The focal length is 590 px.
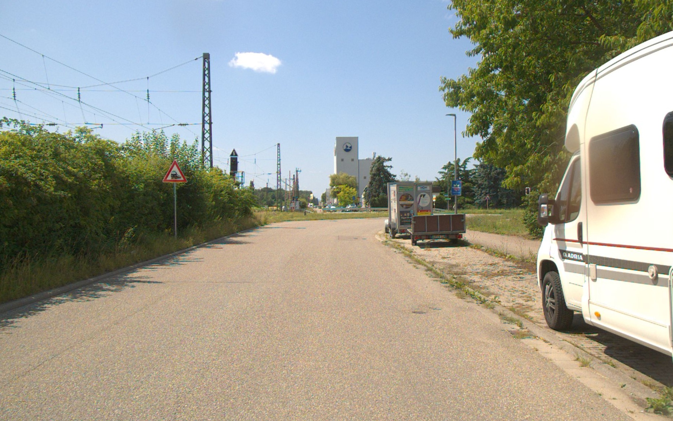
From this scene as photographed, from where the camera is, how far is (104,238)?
1326 centimetres

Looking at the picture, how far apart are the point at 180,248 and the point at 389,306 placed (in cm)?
1105

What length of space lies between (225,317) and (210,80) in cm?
3291

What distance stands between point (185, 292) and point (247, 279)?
198 centimetres

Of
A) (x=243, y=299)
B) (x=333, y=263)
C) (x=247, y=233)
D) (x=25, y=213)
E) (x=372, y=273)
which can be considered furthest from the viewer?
(x=247, y=233)

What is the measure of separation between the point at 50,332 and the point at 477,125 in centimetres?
887

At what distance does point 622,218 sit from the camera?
5352 mm

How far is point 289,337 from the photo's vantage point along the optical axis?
682 cm

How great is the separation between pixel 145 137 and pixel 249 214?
16472 millimetres

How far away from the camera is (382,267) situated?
569 inches

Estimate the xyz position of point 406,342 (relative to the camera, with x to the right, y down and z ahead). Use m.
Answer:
(0.78, 1.40, 6.60)

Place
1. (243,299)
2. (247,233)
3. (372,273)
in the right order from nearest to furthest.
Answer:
1. (243,299)
2. (372,273)
3. (247,233)

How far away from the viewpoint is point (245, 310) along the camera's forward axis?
840 centimetres

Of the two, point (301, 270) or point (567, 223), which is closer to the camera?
point (567, 223)

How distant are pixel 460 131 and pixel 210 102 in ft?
94.6

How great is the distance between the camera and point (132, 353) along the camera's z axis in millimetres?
6043

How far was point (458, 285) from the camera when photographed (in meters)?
11.3

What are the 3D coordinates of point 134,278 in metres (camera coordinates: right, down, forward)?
(-4.07, 1.31, 11.97)

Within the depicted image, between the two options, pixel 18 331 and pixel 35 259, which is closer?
pixel 18 331

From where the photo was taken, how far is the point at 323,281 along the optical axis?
1161 centimetres

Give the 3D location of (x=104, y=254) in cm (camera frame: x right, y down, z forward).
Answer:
(-503, 92, 1292)

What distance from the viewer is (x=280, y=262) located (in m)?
15.3

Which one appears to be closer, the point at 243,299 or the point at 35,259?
the point at 243,299
